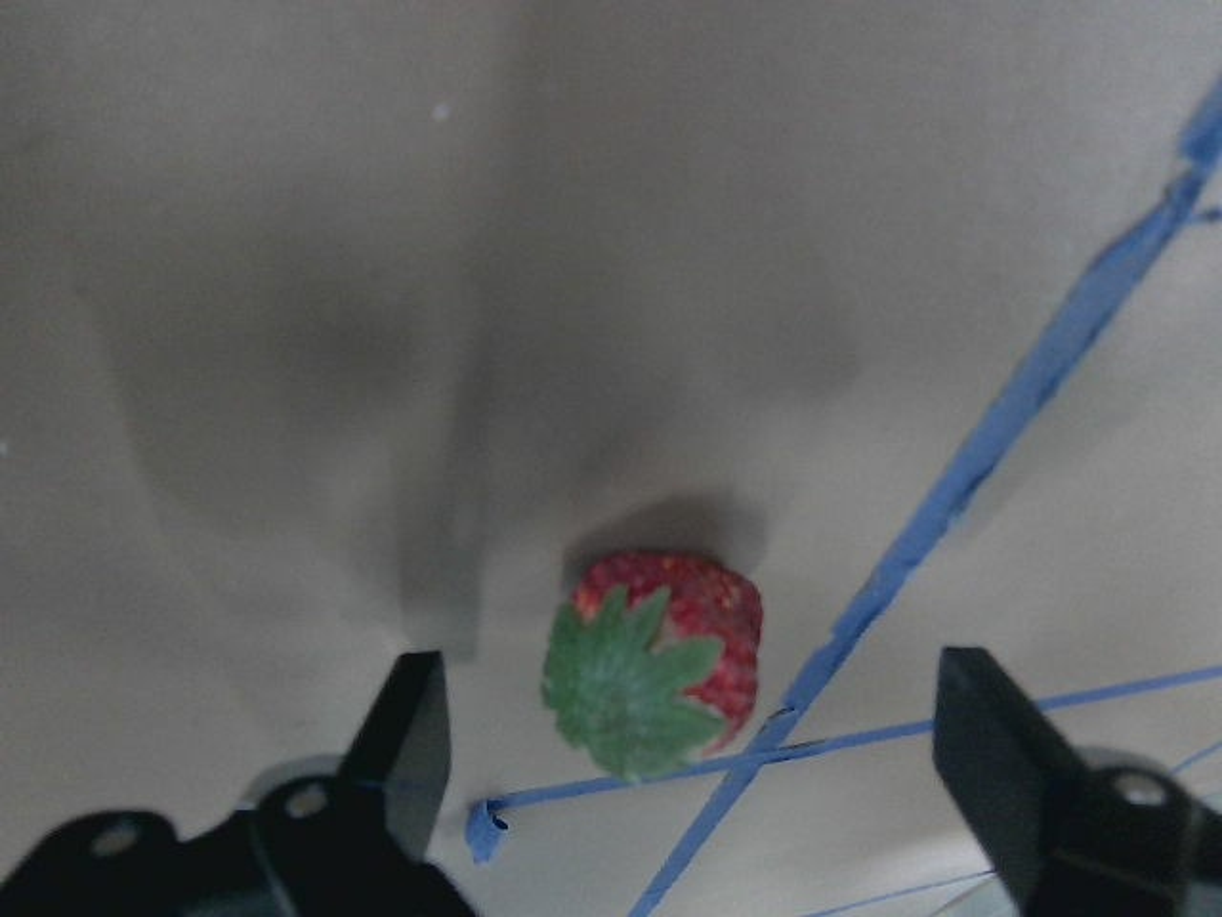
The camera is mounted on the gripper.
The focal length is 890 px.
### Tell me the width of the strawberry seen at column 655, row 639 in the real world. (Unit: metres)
0.030 metres

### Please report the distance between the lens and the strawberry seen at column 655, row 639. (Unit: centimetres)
12.1 centimetres

